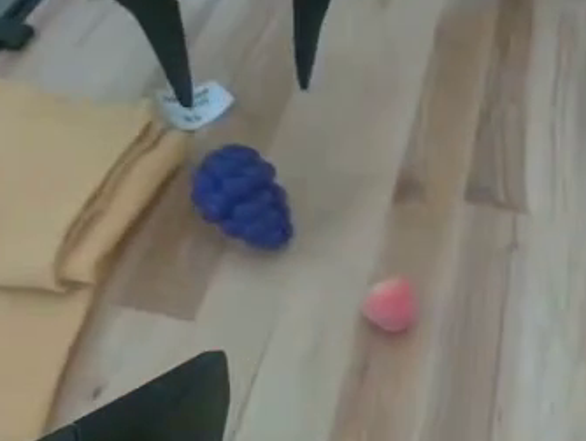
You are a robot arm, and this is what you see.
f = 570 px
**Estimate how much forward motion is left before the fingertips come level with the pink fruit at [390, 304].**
17.1 cm

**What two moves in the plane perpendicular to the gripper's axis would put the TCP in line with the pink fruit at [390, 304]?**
Right 0.2 cm, down 6.1 cm

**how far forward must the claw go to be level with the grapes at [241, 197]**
20.6 cm

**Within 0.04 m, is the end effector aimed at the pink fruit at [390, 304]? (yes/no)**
No

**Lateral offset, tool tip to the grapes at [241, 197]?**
Left 7.8 cm

